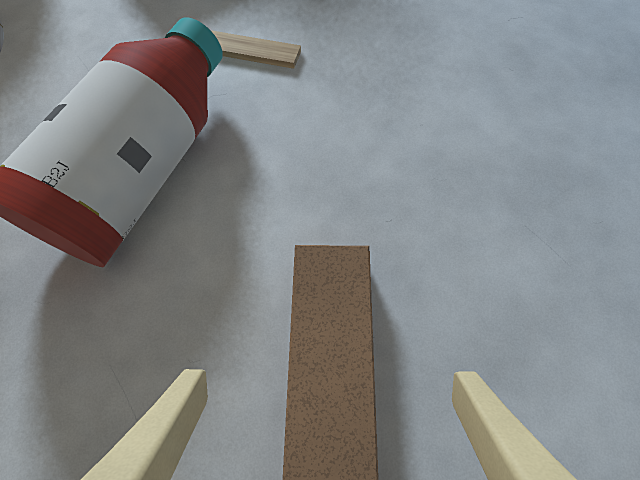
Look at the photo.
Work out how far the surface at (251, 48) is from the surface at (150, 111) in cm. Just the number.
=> 11.1
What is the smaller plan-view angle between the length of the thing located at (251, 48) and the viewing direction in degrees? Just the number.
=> 73
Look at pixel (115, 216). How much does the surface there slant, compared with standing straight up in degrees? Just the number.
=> 8
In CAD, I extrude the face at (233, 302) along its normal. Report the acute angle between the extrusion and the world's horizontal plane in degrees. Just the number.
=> 90
